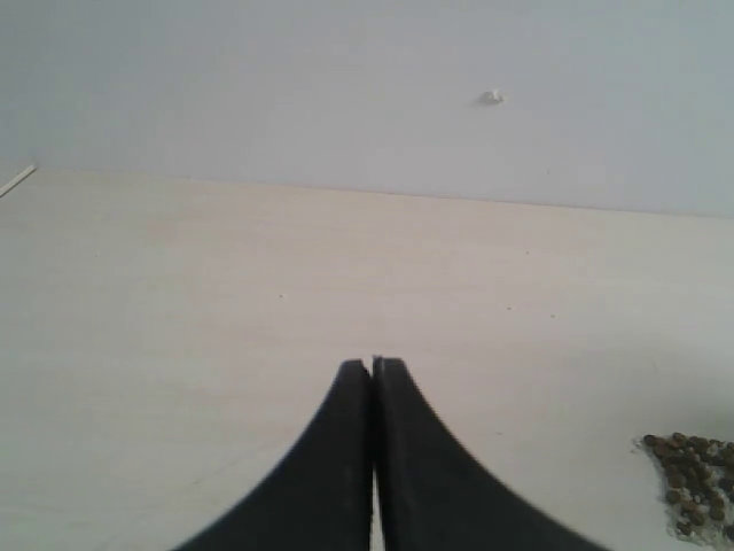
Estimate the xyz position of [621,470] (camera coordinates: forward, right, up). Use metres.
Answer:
(0.355, 0.159, -0.137)

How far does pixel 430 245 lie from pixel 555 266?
126mm

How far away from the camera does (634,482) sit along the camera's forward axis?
348 mm

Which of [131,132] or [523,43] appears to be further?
[131,132]

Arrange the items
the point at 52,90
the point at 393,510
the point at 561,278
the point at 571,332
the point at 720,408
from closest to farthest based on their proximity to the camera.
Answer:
the point at 393,510, the point at 720,408, the point at 571,332, the point at 561,278, the point at 52,90

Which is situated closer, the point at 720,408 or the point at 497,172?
the point at 720,408

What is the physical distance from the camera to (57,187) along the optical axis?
63.5cm

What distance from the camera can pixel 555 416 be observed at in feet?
1.280

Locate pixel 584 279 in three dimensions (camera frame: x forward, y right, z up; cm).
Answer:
(54.9, 21.2, -2.9)

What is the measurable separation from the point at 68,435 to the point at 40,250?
23.8 cm

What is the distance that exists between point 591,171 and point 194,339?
485 millimetres

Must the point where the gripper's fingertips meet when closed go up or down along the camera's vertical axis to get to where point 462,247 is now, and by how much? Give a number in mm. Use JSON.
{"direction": "up", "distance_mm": 35}

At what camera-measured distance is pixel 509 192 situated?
2.238ft

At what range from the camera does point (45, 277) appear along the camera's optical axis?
1.597 ft

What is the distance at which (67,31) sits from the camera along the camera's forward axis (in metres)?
0.587

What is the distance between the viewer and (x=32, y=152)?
26.25 inches

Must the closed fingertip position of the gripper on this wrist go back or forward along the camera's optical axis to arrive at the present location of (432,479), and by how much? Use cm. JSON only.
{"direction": "back", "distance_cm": 4.7}

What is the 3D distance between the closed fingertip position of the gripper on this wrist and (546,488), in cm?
26.7

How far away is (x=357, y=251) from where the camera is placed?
0.562 m

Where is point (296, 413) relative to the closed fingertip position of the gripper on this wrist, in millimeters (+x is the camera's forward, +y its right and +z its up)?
(254, -47, -76)

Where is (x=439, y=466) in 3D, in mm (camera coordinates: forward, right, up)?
(76, 10, -29)

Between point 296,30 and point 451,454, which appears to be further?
point 296,30

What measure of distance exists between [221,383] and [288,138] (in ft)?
1.111

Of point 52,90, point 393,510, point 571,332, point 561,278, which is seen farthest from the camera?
point 52,90

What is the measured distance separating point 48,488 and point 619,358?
402 mm

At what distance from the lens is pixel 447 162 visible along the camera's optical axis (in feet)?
2.170

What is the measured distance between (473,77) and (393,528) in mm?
592
